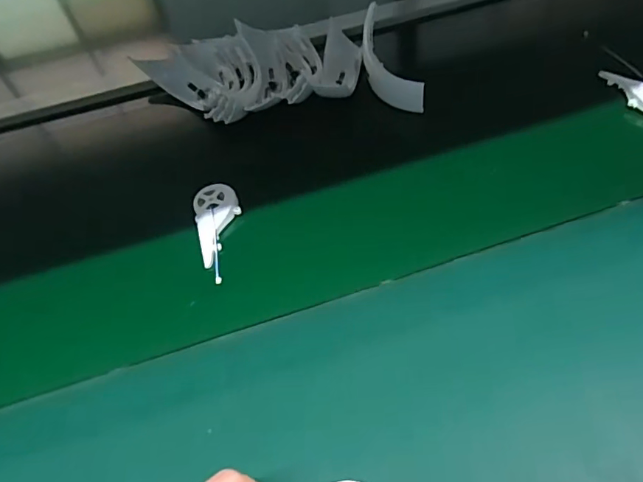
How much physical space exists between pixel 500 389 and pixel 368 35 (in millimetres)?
449

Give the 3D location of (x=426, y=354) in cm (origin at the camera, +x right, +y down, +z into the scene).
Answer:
(8.6, 9.2, 39.2)

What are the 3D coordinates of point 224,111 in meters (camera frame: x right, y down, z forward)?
(-0.111, -0.149, 0.566)

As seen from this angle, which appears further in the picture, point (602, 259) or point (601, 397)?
point (602, 259)

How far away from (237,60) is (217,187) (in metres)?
0.200

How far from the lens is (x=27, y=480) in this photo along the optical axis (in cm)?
39.1

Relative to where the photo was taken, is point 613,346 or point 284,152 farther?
point 284,152

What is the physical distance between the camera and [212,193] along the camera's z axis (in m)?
0.517

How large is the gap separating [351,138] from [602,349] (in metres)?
0.400

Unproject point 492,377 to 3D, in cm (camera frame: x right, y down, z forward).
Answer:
(13.2, 10.5, 36.9)

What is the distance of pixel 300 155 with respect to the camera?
26.26 inches

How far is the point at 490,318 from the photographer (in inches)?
15.55

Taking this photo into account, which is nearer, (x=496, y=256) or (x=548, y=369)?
(x=548, y=369)

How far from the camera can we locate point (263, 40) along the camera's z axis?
65.4cm

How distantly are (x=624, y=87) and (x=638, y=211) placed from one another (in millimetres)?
177

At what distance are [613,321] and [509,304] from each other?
0.265ft

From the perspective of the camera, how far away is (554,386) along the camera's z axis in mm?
358

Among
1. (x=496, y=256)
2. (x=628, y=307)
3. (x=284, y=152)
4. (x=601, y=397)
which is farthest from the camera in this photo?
(x=284, y=152)

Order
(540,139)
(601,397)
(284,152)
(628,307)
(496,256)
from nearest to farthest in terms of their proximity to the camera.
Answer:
(601,397) < (628,307) < (496,256) < (540,139) < (284,152)

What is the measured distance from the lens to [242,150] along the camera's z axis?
667mm

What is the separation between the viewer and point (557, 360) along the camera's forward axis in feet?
1.214

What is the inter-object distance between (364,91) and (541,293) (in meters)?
0.341

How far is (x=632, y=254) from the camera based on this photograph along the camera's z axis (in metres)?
0.420
